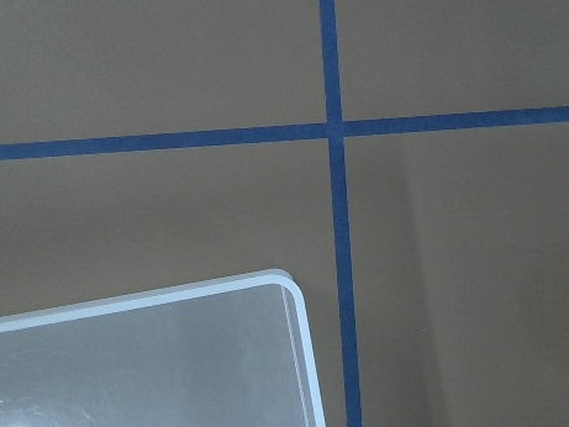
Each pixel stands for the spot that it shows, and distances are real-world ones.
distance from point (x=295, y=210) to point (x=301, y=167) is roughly 2.8 centimetres
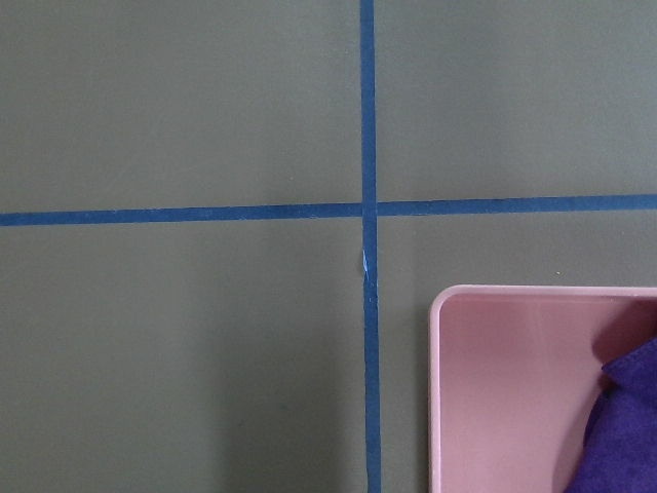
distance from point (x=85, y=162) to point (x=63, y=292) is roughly 10.0 centimetres
